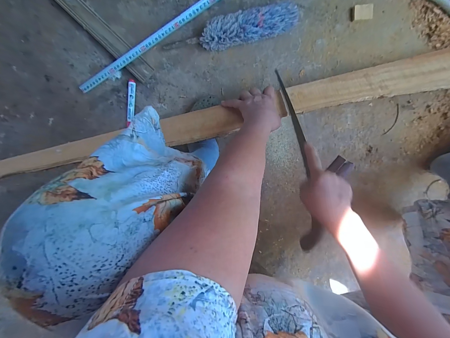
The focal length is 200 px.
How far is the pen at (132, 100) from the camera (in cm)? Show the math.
Edges: (131, 79), (129, 125)
Actual size parallel to the image plane ≈ 12.4 cm
Size in the image = √((131 - 129)² + (125 - 79)²) = 46 px
Depth = focal length · actual size / size in the image = 200 · 12.4 / 46 = 53.9 cm
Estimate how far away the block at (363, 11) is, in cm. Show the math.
Edges: (352, 12), (373, 12)
Actual size parallel to the image plane ≈ 5.0 cm
Size in the image = 373 - 352 = 21 px
Depth = focal length · actual size / size in the image = 200 · 5.0 / 21 = 47.6 cm
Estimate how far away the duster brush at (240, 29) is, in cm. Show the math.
Edges: (163, 48), (299, 12)
Actual size parallel to the image plane ≈ 34.2 cm
Size in the image = √((299 - 163)² + (48 - 12)²) = 141 px
Depth = focal length · actual size / size in the image = 200 · 34.2 / 141 = 48.5 cm
